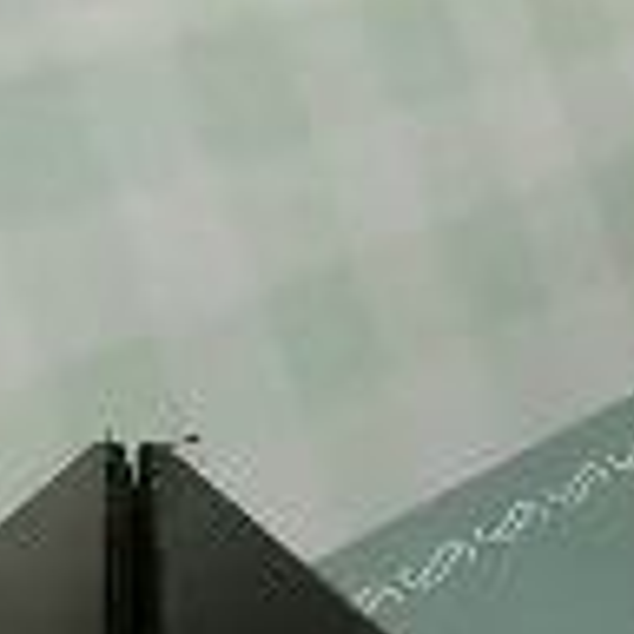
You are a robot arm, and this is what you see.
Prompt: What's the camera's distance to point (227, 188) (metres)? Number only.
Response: 0.467

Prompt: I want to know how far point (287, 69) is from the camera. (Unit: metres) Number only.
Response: 0.490

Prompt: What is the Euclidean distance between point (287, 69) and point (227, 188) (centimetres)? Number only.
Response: 4.8

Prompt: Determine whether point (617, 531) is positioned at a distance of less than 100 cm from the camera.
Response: yes

